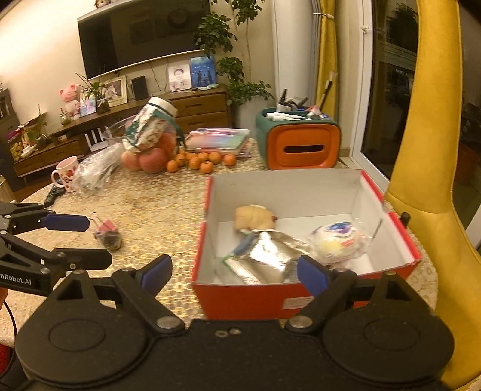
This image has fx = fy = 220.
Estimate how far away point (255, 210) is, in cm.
38.7
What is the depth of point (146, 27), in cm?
130.9
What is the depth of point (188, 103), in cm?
155.7
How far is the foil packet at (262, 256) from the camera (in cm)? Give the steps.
Real span ~ 12.7 cm
Opposite edges: (223, 258), (315, 255)
Span in pixels = sqrt((315 - 223)**2 + (258 - 255)**2) = 92 px
Depth = focal length * real span / span in pixels = 220 * 12.7 / 92 = 30.4 cm
